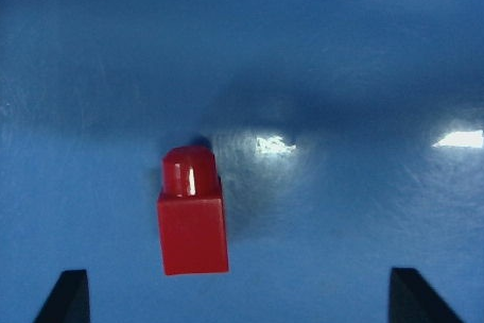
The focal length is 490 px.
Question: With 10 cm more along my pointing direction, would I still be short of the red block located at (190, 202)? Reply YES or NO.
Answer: NO

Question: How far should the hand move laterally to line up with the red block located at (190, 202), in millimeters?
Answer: 18 mm left

